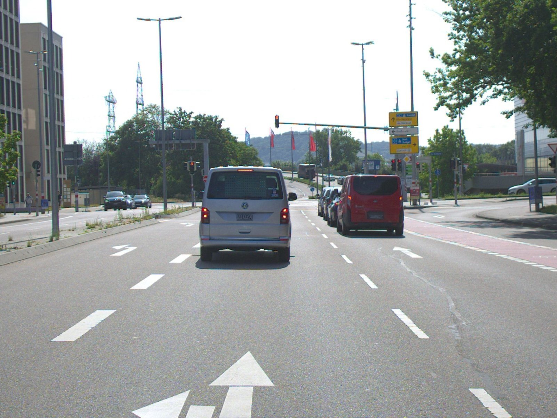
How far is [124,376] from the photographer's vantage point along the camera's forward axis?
9.56 m

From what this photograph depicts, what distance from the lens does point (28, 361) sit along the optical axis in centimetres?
1032

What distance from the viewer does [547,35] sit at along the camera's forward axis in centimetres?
4259

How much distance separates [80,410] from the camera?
8093mm

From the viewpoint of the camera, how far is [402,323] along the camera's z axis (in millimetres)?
13396

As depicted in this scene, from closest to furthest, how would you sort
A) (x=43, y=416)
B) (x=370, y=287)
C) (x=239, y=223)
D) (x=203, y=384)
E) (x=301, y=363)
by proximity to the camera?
(x=43, y=416)
(x=203, y=384)
(x=301, y=363)
(x=370, y=287)
(x=239, y=223)

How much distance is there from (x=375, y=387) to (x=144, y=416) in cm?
199

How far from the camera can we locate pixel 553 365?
10.4m

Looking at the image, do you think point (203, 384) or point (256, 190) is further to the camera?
point (256, 190)

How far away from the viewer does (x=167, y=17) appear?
62173 mm

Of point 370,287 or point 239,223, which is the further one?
point 239,223

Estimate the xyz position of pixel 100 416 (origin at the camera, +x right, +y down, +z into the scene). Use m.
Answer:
(-1.17, 1.36, 7.88)

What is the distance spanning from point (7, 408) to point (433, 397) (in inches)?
119

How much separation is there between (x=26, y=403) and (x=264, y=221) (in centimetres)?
1520

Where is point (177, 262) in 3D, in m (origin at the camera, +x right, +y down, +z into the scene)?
(-1.99, 1.04, 23.49)

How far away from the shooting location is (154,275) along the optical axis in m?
19.6

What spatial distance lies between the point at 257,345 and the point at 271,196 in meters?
12.1

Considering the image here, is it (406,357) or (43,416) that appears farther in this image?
(406,357)

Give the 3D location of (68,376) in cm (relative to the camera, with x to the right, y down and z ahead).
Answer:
(-167, 132, 950)

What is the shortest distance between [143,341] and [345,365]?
235cm

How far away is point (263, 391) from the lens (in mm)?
8851

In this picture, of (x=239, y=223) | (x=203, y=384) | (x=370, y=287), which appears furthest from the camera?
(x=239, y=223)

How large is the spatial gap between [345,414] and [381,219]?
3026 cm
